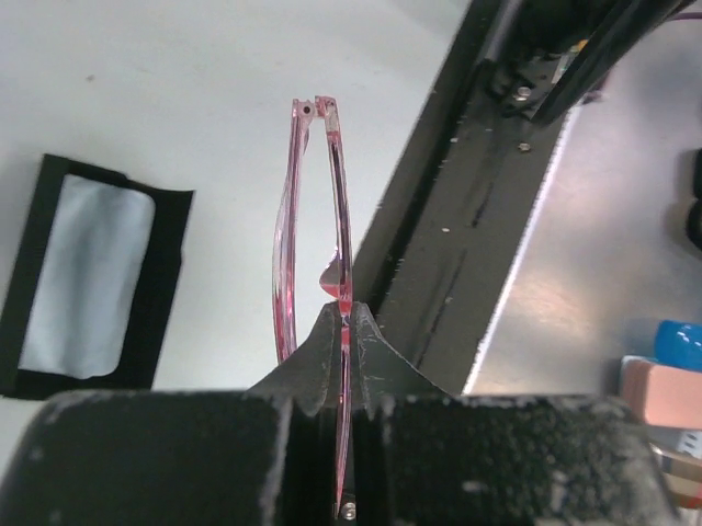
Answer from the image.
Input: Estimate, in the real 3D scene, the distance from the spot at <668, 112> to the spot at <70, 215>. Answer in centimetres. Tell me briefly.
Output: About 67.8 cm, straight-line.
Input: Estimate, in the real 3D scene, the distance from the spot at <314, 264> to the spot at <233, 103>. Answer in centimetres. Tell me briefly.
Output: About 15.1 cm, straight-line.
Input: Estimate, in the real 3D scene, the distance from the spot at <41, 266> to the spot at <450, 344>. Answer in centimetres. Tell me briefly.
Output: About 34.2 cm, straight-line.
